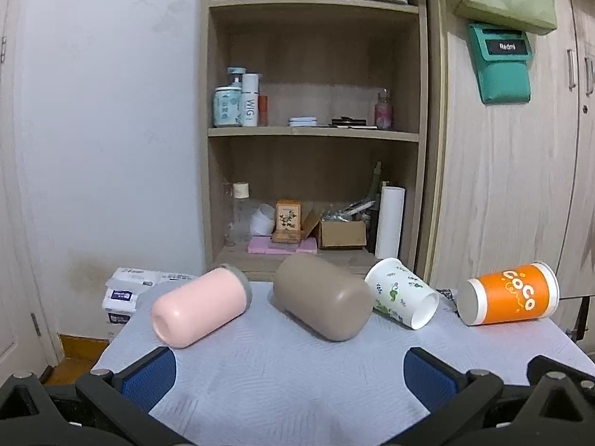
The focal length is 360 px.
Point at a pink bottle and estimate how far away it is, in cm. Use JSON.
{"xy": [195, 309], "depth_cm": 35.1}
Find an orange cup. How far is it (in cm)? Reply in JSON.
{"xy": [526, 292], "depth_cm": 37.5}
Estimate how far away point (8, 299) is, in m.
1.015
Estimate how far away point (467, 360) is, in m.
0.339
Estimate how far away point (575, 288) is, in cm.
72.4
